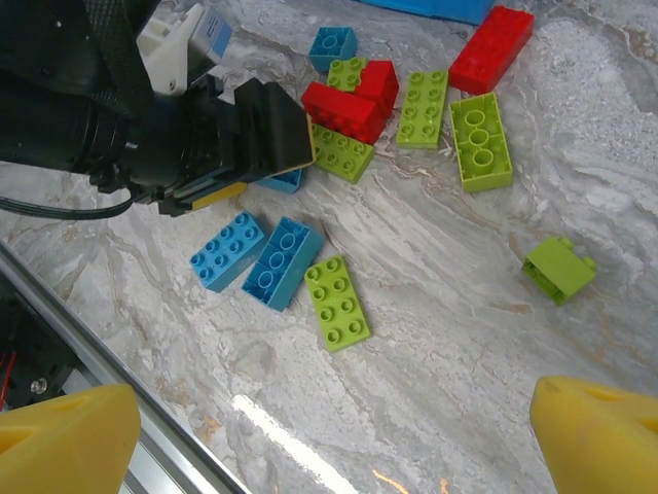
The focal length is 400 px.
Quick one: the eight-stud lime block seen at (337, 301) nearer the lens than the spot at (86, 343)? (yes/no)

yes

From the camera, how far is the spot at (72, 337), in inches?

14.7in

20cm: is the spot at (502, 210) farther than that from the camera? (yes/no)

yes

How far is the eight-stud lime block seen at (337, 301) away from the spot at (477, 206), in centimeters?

11.8cm

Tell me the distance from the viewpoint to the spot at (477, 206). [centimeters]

27.9cm

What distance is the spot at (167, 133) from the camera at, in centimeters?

22.6cm

